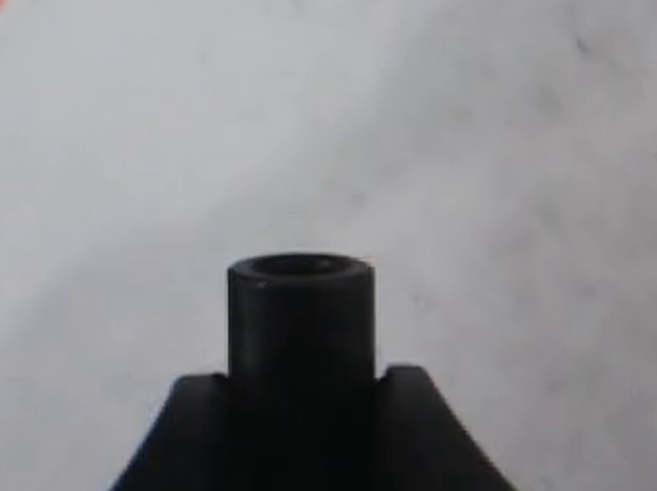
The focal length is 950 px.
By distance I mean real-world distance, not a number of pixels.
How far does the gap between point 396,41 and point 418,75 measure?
0.016 metres

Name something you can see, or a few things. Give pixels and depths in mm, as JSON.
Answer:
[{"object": "black sleeve", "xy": [301, 349], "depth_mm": 105}]

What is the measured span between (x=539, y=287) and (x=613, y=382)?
3.3cm

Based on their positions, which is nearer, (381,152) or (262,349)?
(262,349)

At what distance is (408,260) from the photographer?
11.75 inches

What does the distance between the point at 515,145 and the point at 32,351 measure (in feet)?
0.727

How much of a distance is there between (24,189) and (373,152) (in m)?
0.189

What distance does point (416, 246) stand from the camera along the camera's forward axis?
0.298m

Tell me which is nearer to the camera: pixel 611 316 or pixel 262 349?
pixel 262 349

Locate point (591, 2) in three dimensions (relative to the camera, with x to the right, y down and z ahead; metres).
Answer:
(0.077, -0.071, 0.279)

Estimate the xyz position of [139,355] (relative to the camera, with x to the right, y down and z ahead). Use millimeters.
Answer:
(-70, 41, 359)

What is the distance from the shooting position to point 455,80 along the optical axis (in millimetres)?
302

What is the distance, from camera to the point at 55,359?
38.5cm

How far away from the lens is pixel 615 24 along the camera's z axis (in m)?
0.274

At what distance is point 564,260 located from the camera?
10.60 inches

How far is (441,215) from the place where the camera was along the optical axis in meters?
0.295

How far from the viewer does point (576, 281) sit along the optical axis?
0.266 meters

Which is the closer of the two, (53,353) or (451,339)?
(451,339)
